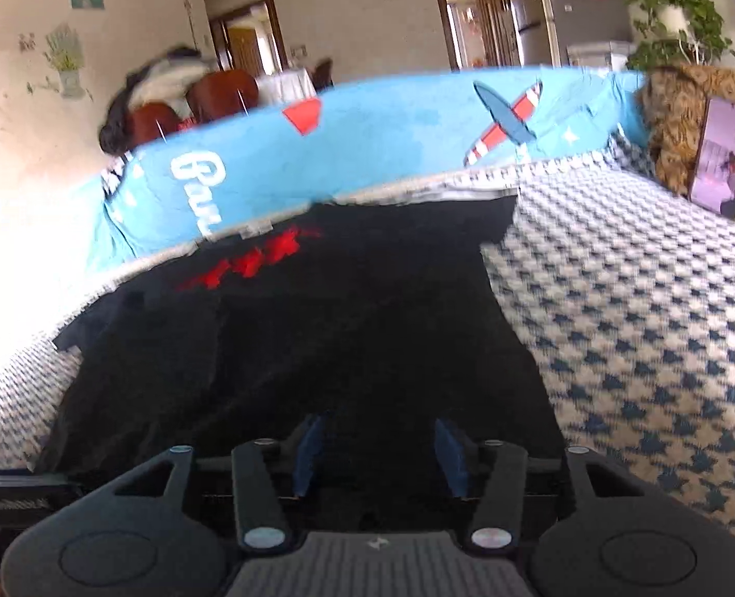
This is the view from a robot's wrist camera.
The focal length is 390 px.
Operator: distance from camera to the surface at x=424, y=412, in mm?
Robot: 191 mm
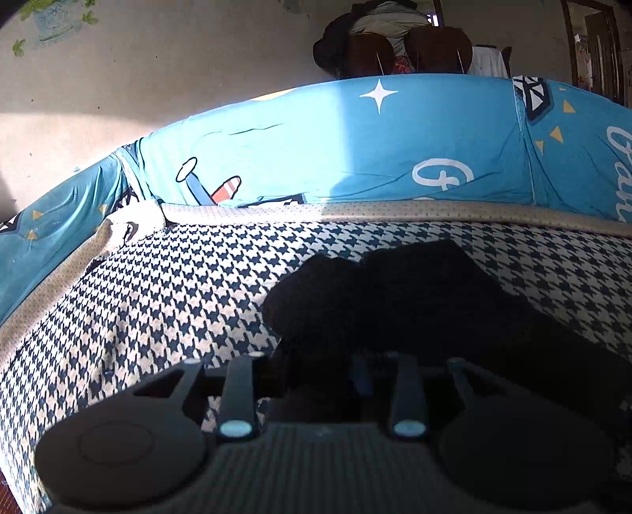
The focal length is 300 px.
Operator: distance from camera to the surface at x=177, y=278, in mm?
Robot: 318 mm
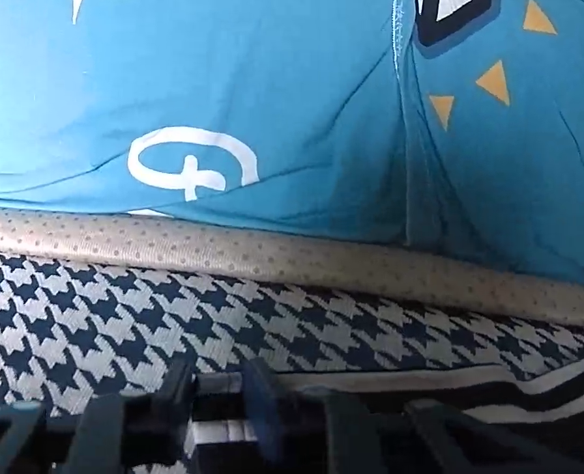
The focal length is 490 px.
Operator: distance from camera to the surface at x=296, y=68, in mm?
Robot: 236 mm
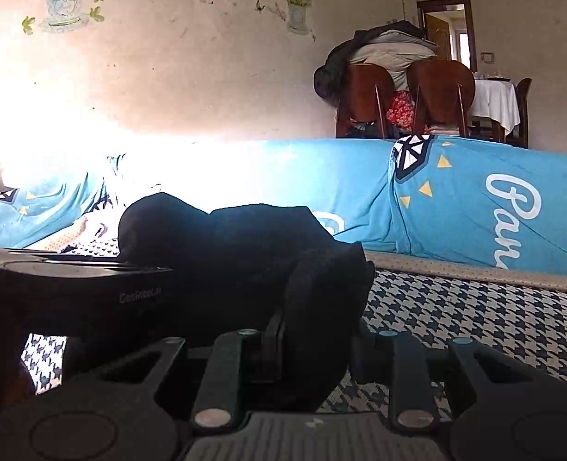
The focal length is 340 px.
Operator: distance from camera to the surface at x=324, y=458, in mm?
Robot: 46 mm
